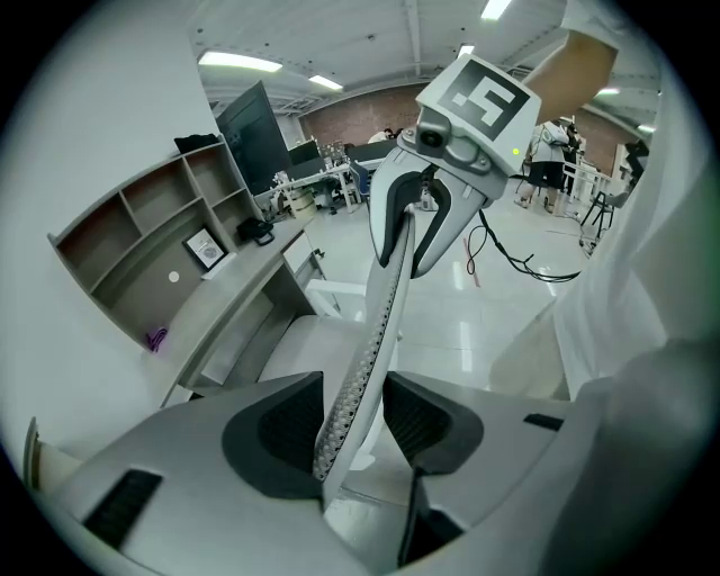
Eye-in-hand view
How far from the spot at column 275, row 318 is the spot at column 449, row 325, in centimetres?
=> 110.7
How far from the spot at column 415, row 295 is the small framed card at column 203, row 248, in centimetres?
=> 136.8
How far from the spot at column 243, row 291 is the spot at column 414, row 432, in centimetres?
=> 64.6
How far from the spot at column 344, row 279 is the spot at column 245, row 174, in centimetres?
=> 131.0
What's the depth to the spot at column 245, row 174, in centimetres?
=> 115.0
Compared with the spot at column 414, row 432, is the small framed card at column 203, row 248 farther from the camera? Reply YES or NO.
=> YES.
